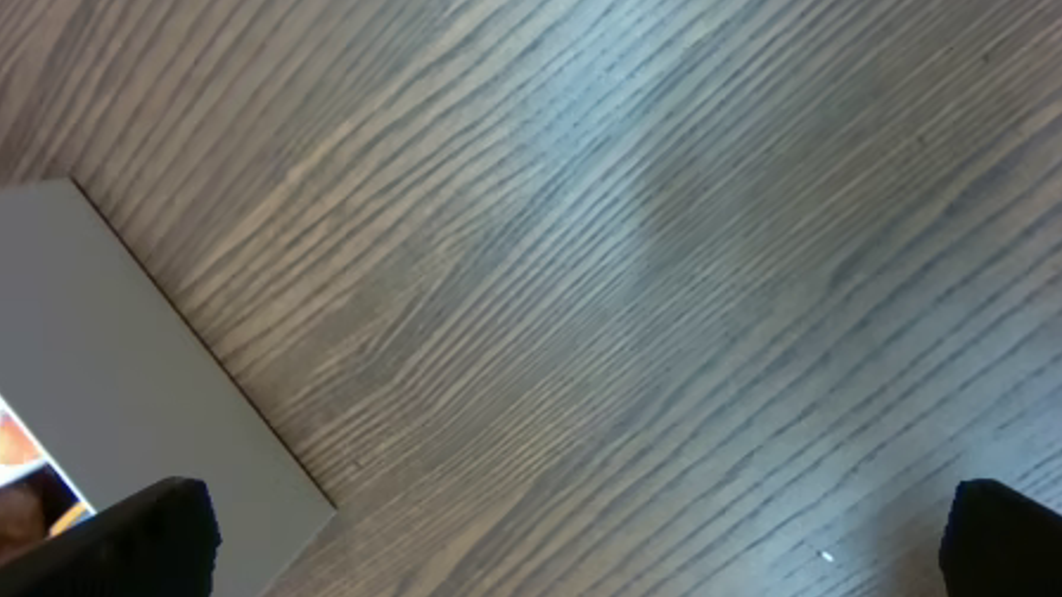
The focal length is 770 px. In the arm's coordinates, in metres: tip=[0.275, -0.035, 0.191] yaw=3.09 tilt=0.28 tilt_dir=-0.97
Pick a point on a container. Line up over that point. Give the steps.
Container: pixel (77, 342)
Where the gripper would land: (661, 225)
Gap right in the image ≈ -0.215 m
Gap up in the image ≈ -0.043 m
Image right, in the arm's axes = (cos(yaw), sin(yaw)) = (cos(3.09), sin(3.09)) = (-0.999, 0.052)
Image up, in the arm's axes = (-sin(yaw), cos(yaw)) = (-0.052, -0.999)
Move = gap right × image right + gap up × image up = -0.215 × (-0.999, 0.052) + (-0.043) × (-0.052, -0.999) = (0.217, 0.032) m
Goal = tip + move = (0.275, -0.035) + (0.217, 0.032) = (0.492, -0.003) m
Distance to move = √(0.217² + 0.032²) = 0.219 m
Lined up before the move (within 0.02 m)? 0.219 ≥ 0.02, so no
